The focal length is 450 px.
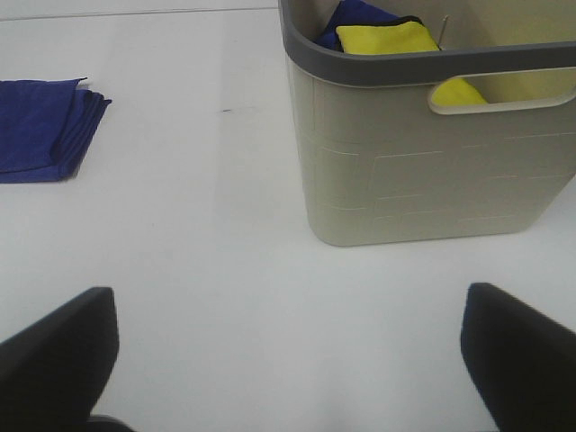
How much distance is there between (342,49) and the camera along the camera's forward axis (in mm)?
495

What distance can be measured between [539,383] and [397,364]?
28.2 centimetres

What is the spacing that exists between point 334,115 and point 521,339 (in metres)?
0.205

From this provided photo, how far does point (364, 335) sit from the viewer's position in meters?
0.369

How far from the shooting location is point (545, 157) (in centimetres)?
32.3

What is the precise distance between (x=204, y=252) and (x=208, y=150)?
0.135 meters

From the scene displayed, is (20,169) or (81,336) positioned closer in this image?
(81,336)

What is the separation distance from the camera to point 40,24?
0.686 metres

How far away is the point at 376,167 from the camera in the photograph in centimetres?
32.0

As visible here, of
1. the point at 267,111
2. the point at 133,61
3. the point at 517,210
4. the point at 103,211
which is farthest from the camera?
the point at 133,61

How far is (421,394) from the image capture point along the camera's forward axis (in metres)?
0.339

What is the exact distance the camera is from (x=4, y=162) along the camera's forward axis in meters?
0.487

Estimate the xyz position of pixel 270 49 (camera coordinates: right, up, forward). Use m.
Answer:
(-0.025, 0.210, 0.628)

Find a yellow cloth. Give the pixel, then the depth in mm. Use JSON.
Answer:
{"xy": [391, 37], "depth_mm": 494}

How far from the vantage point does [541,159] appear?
32.5 cm

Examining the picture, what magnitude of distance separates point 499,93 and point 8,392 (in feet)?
1.580

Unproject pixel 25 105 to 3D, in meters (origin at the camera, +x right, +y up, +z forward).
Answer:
(-0.311, 0.112, 0.538)

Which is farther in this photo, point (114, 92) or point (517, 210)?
point (114, 92)
